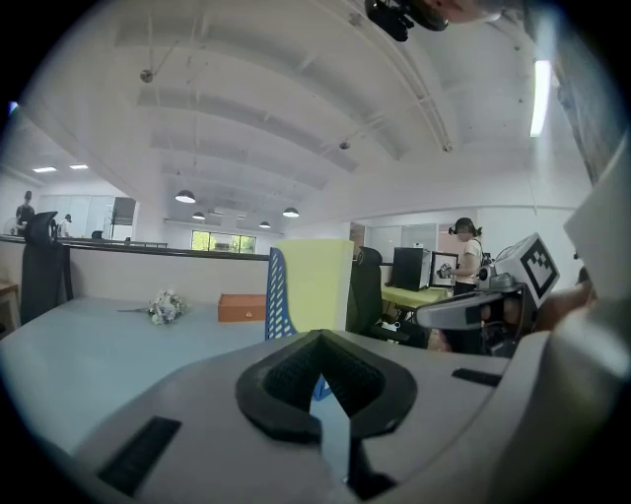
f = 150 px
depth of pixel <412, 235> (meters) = 4.2
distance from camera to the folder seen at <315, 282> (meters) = 0.3
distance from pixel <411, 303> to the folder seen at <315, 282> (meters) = 1.3
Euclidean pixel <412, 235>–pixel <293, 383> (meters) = 5.1
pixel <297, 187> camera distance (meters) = 4.9
